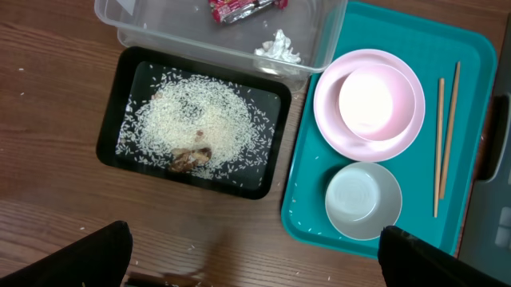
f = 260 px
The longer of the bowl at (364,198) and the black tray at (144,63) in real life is the black tray.
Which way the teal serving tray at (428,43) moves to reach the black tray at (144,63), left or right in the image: left.
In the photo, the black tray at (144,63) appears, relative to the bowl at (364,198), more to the left.
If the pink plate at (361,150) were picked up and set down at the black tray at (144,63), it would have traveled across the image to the left.
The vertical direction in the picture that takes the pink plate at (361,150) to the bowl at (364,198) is down.
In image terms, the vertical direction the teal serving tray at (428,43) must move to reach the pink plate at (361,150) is down.
